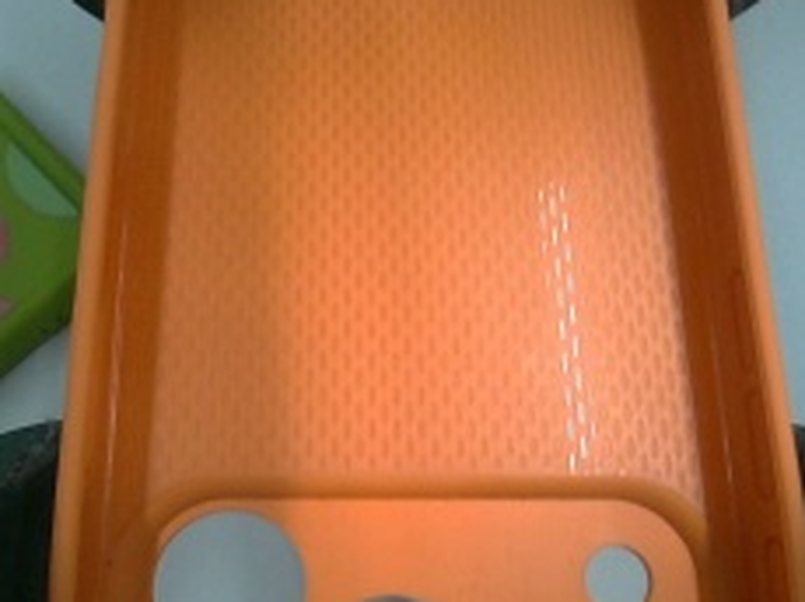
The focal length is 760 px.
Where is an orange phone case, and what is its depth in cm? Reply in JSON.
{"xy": [414, 302], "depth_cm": 9.7}
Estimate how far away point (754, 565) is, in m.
0.08
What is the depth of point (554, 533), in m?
0.09
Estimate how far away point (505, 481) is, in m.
0.09
